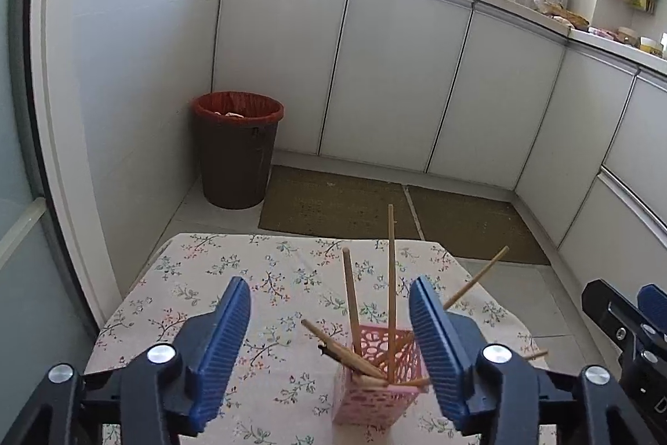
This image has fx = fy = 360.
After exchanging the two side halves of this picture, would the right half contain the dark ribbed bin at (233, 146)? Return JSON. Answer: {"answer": "yes"}
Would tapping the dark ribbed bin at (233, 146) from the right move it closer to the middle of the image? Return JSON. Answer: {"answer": "no"}
